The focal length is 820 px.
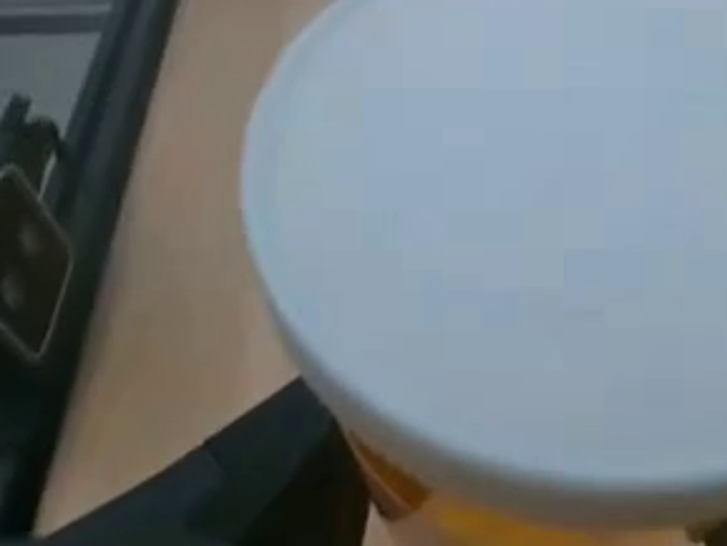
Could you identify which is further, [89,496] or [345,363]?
[89,496]

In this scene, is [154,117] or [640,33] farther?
[154,117]

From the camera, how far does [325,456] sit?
8.4 centimetres

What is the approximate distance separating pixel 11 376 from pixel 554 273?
211 millimetres

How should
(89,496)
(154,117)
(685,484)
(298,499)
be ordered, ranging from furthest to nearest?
(154,117) > (89,496) > (298,499) > (685,484)

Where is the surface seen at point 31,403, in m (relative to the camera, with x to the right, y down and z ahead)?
(-0.091, 0.036, 0.236)

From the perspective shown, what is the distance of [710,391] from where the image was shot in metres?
0.05

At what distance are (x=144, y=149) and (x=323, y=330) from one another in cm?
27.2

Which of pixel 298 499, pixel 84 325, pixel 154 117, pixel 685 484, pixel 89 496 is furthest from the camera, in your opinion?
pixel 154 117

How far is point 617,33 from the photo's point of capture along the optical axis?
5.5cm

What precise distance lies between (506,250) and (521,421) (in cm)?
1.1

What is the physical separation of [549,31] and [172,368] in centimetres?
20.7

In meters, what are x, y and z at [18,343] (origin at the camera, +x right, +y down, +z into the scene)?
(-0.092, 0.019, 0.229)

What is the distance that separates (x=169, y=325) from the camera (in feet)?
0.84

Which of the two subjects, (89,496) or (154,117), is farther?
(154,117)

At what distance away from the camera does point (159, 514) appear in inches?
2.55

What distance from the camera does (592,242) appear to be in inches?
2.02

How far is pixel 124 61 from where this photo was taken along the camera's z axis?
1.089 ft

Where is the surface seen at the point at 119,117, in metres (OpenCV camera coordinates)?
(-0.089, -0.058, 0.311)

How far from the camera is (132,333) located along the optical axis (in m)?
0.26

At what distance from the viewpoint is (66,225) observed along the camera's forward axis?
0.903ft

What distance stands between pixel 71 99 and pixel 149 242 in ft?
0.27

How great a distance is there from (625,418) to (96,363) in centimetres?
22.6
